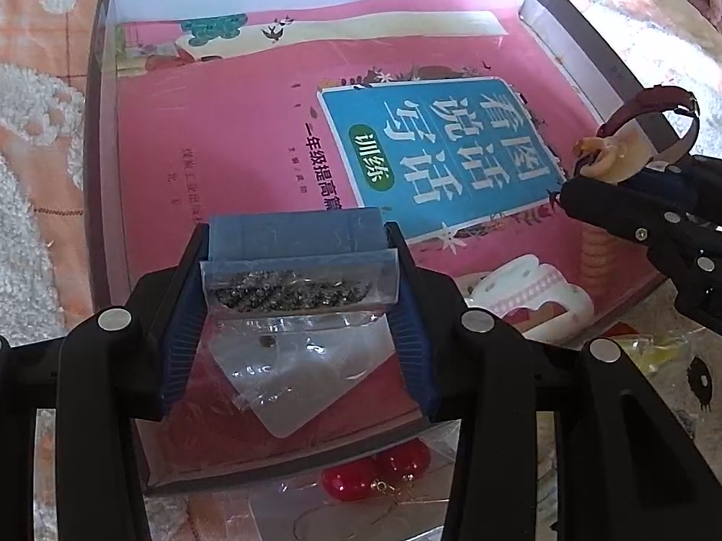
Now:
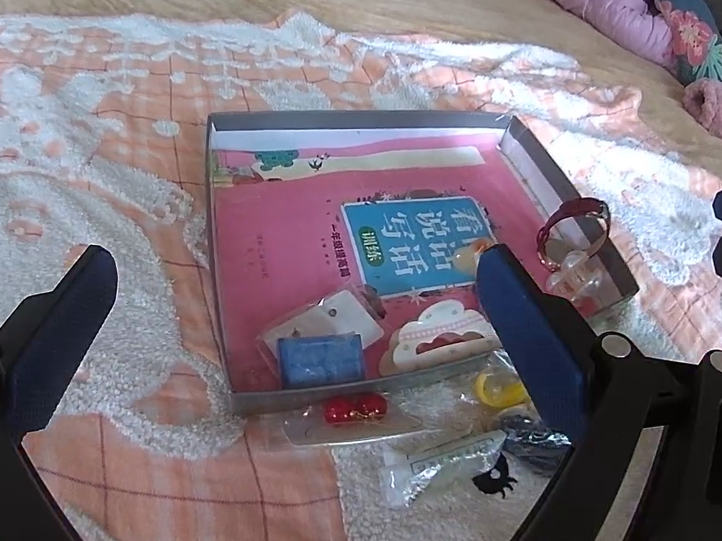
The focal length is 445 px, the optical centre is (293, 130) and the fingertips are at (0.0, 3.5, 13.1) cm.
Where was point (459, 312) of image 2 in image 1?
[532, 271]
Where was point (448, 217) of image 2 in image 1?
[477, 107]
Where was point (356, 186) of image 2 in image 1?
[337, 62]
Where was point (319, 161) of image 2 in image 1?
[278, 27]
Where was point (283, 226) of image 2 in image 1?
[227, 132]
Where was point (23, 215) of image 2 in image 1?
out of view
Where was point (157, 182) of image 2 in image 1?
[34, 81]
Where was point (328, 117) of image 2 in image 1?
out of view
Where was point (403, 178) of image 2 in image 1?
[403, 50]
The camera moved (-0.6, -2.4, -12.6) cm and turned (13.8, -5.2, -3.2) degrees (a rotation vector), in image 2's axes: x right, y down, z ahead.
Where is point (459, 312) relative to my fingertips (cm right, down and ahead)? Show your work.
In image 1: (532, 271)
Lens distortion: noticeable, but triangulation still works here
Without the rotation = (532, 271) rotated by (-13.8, 5.2, 3.2) degrees = (609, 433)
Parallax in x = 609 − 459 = 150 px
Pixels from centre = 609 − 293 = 316 px
Depth = (focal length × move right − pixels from centre × move ahead) ÷ parallax = (445 × (-0.6) − 316 × (-12.6)) ÷ 150 = (-267 − (-3981.6)) ÷ 150 = 3714.6 ÷ 150 = 24.8 cm
Right of the camera ≈ 10.3 cm
Down from the camera ≈ 11.3 cm
Offset = (right, down, depth) − fingertips = (10.3, 11.3, 24.8) − (0.0, 3.5, 13.1) = (10.3, 7.8, 11.7) cm
Between the fingers? no
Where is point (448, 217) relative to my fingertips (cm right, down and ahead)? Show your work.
In image 1: (477, 107)
Lens distortion: small
Without the rotation = (477, 107) rotated by (-13.8, 5.2, 3.2) degrees = (529, 229)
Parallax in x = 529 − 448 = 81 px
Pixels from centre = 529 − 293 = 236 px
Depth = (focal length × move right − pixels from centre × move ahead) ÷ parallax = (445 × (-0.6) − 236 × (-12.6)) ÷ 81 = (-267 − (-2973.6)) ÷ 81 = 2706.6 ÷ 81 = 33.4 cm
Right of the camera ≈ 12.3 cm
Down from the camera ≈ 6.9 cm
Offset = (right, down, depth) − fingertips = (12.3, 6.9, 33.4) − (0.0, 3.5, 13.1) = (12.3, 3.4, 20.3) cm
Between the fingers? no
